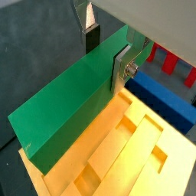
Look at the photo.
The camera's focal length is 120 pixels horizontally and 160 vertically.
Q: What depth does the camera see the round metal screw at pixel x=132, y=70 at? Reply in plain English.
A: It's roughly 104 millimetres from the lens.
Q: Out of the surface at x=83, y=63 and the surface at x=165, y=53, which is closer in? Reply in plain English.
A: The surface at x=83, y=63 is nearer the lens.
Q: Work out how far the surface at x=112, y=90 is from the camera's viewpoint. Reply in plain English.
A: Maybe 129 millimetres.
